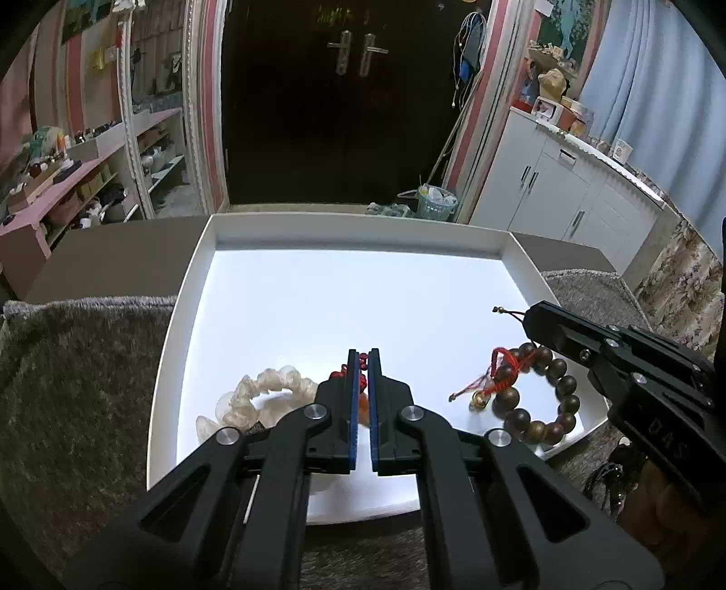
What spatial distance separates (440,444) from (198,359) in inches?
6.88

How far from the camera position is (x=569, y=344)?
0.10 m

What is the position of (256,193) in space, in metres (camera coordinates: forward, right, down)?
(1.664, -0.694, -0.630)

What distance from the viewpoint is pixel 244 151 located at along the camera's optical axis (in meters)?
1.44

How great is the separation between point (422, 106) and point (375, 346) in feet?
5.49

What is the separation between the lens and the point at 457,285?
0.888 feet

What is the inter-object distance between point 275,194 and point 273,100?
0.63 m

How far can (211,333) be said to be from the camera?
187mm

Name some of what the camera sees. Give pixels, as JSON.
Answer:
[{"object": "brown bead bracelet", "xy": [541, 394]}]

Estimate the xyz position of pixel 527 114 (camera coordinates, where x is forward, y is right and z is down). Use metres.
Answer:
(1.030, 0.836, -0.886)

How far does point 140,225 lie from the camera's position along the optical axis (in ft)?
0.89

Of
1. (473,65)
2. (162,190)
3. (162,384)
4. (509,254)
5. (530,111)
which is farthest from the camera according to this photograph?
(162,190)

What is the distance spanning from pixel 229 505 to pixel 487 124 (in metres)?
1.75

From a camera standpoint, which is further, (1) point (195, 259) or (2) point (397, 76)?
(2) point (397, 76)

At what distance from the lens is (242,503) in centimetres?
5.3

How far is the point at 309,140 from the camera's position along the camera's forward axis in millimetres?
1472

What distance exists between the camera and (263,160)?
1511 millimetres

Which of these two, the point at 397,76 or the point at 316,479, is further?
the point at 397,76
